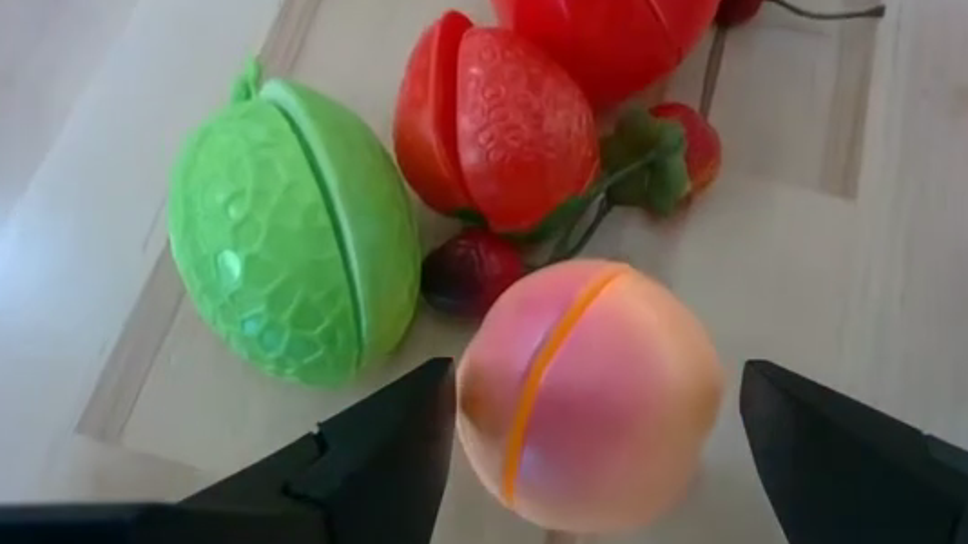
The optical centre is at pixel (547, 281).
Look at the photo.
Give the position of the pink-orange peach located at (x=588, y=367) in the camera frame (x forward, y left, z up), in millimetres. (101, -7, -15)
